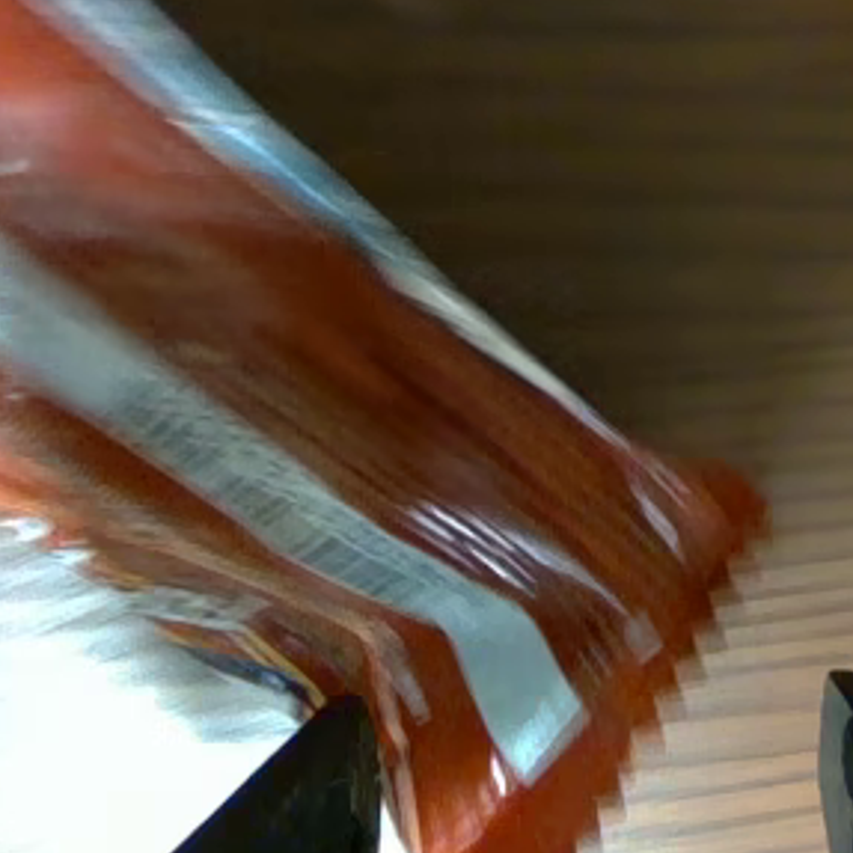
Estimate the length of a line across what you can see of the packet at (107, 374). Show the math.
Actual size ≈ 4.5 cm
Endpoints: (4, 515), (285, 135)
Apparent size = √((285 - 4)² + (515 - 135)²) = 473 px
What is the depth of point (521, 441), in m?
0.101
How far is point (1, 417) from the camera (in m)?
0.087
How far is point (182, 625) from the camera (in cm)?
9.9
